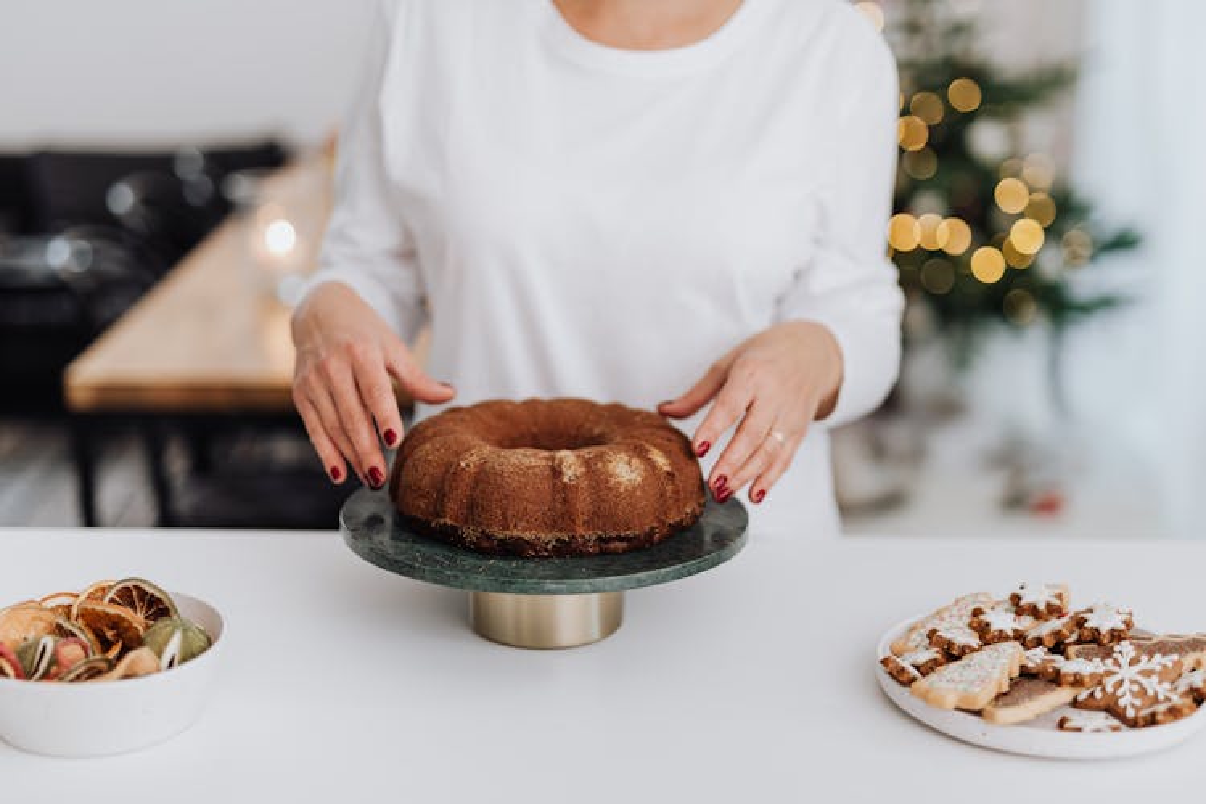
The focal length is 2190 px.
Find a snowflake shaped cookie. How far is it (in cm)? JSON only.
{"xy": [1132, 684], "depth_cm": 146.4}
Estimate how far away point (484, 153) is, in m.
1.927
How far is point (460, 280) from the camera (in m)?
1.964
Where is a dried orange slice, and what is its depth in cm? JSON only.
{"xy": [142, 600], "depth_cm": 153.6}
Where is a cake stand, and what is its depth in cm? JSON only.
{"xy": [539, 579], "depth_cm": 150.6}
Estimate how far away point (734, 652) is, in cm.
162.5
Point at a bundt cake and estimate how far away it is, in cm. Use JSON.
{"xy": [547, 476], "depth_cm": 156.7}
